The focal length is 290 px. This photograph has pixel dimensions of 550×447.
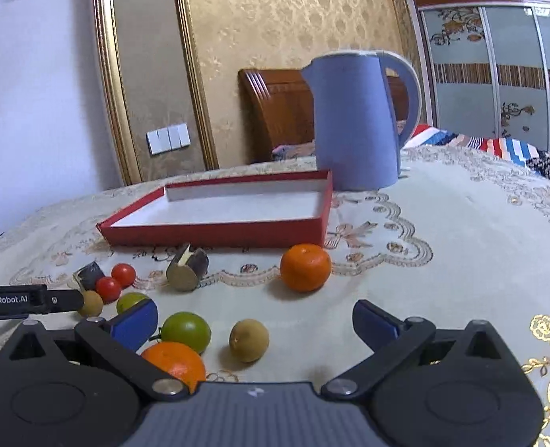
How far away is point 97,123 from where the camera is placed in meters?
0.979

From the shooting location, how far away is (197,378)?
0.492 feet

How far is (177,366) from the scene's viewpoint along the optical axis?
5.82 inches

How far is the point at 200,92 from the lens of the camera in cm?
114.6

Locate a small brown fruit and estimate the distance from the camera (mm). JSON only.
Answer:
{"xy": [249, 339], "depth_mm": 179}

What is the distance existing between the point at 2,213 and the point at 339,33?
2.195 meters

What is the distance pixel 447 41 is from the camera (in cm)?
261.3

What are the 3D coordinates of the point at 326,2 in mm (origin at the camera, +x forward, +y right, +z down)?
(1608, 385, -1525)

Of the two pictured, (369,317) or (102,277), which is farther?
(102,277)

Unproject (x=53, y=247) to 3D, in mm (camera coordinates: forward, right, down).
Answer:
(433, -405, 43)

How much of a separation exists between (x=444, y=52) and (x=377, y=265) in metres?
3.793

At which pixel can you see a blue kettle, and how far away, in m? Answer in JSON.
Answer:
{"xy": [354, 120], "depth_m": 0.449}

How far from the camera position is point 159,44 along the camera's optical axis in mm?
988

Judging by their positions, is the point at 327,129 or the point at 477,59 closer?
the point at 327,129

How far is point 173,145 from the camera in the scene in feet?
3.710

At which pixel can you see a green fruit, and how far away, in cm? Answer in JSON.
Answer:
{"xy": [185, 331], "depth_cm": 18.6}

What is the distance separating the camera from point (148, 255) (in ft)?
1.182

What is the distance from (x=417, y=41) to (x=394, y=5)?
525 mm

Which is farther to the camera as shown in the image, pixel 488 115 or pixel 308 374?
pixel 488 115

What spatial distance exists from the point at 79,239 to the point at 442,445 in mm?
569
